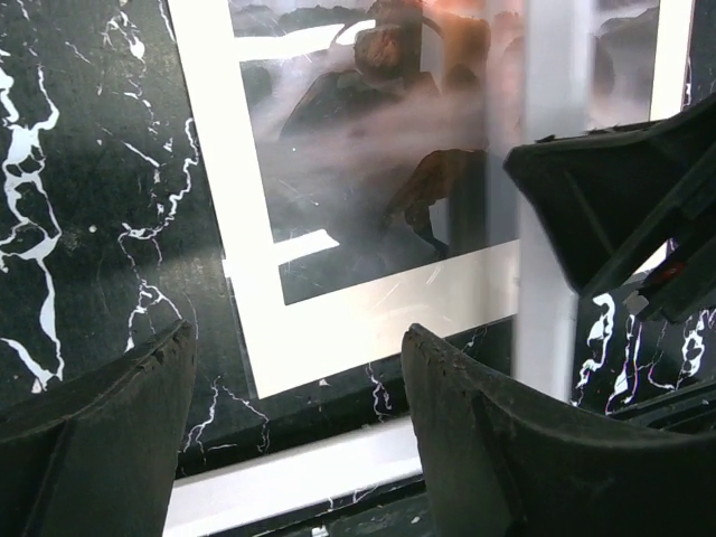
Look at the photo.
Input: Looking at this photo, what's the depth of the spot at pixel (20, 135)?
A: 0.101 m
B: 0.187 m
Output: B: 0.187 m
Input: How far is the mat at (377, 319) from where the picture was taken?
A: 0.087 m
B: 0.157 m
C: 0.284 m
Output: C: 0.284 m
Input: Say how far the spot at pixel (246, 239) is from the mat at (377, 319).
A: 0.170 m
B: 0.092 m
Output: B: 0.092 m
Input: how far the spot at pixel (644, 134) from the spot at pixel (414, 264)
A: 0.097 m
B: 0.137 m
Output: B: 0.137 m
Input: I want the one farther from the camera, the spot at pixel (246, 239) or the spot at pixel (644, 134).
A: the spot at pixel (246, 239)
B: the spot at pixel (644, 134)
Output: A: the spot at pixel (246, 239)
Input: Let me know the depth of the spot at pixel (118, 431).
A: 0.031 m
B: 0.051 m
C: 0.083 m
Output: C: 0.083 m
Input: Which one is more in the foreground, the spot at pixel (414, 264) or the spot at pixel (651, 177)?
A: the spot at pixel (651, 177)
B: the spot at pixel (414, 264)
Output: A: the spot at pixel (651, 177)
